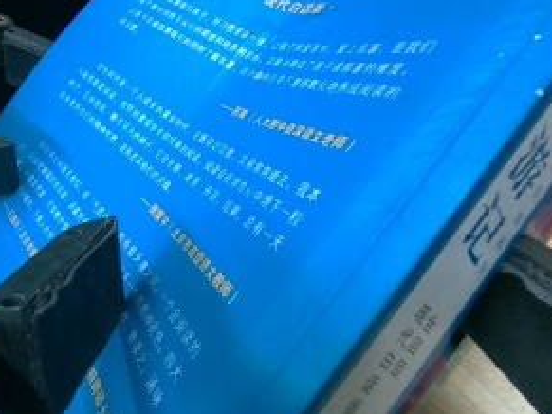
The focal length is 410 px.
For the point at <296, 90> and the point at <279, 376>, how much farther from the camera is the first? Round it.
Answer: 3 cm.
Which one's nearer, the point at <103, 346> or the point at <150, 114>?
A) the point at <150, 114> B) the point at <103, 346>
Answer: B
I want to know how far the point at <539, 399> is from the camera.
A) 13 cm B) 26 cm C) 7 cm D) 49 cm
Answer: C
